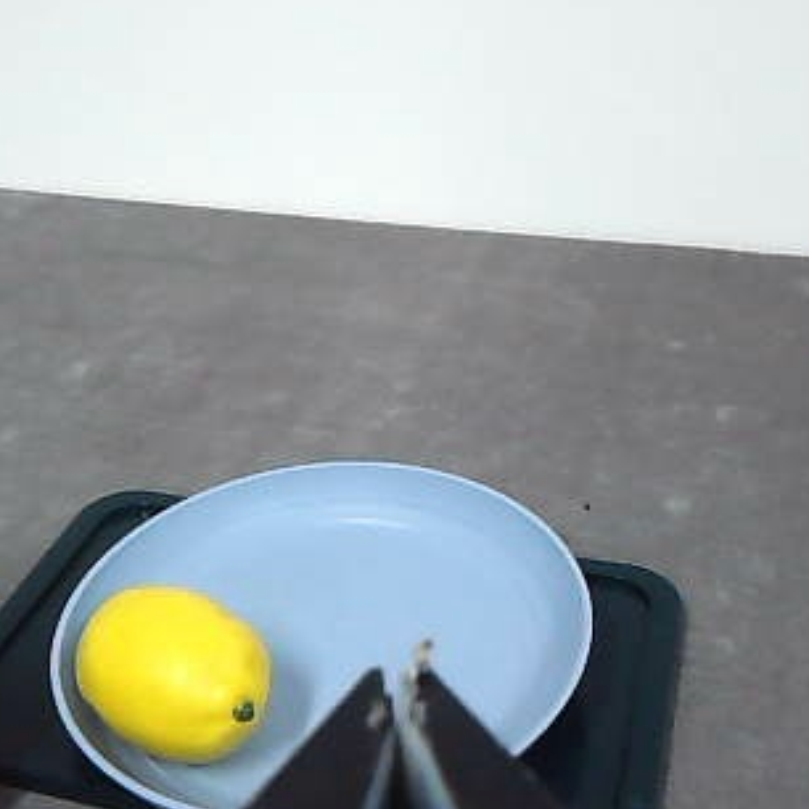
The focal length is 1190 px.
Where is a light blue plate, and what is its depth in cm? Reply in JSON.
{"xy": [352, 564], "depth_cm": 49.8}
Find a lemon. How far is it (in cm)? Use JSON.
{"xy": [175, 670], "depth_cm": 38.9}
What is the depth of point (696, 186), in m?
0.744
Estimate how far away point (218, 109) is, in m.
0.800
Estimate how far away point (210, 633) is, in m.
0.398
